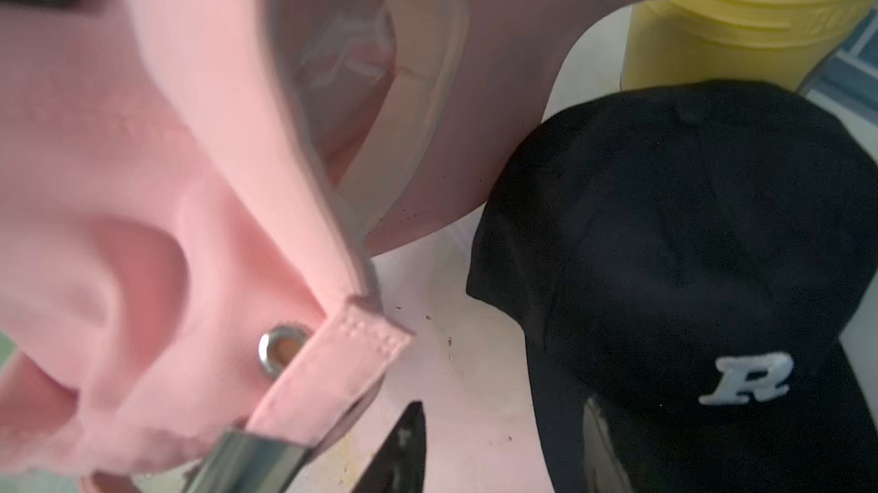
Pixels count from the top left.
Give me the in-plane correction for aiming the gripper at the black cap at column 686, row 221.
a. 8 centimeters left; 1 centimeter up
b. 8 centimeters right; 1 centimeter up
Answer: b. 8 centimeters right; 1 centimeter up
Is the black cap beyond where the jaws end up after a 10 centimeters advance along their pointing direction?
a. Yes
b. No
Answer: b. No
